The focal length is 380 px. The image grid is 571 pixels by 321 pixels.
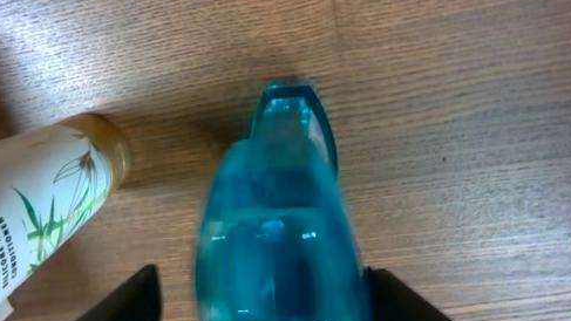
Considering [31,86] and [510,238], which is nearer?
[31,86]

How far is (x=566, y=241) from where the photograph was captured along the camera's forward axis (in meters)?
0.221

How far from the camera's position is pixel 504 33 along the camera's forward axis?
18.2 centimetres

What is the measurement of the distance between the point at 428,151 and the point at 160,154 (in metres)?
0.146

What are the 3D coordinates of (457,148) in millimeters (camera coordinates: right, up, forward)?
(91, 7, 204)

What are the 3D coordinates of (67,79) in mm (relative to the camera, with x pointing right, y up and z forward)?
(-116, 43, 196)

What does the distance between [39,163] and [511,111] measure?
8.62 inches

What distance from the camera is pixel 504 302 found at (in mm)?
237

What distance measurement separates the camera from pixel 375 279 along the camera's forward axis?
0.293ft

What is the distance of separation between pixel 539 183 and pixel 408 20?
0.377 ft

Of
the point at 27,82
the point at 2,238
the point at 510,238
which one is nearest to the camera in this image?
the point at 2,238

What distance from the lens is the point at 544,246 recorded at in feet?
0.731

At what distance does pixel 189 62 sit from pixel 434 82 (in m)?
0.124

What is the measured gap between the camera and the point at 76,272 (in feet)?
0.790

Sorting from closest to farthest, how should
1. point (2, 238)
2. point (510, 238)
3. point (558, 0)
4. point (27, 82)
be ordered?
point (2, 238)
point (558, 0)
point (27, 82)
point (510, 238)

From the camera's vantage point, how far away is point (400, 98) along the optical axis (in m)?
0.195

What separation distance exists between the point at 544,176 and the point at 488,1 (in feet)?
0.323

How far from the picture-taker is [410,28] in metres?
0.183

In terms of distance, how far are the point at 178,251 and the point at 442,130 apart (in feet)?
0.545

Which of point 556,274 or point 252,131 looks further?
point 556,274

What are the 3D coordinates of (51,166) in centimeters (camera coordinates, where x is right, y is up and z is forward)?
(-9.4, -0.3, 14.8)

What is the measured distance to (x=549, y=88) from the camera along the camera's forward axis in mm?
191

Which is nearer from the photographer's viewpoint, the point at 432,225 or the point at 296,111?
the point at 296,111
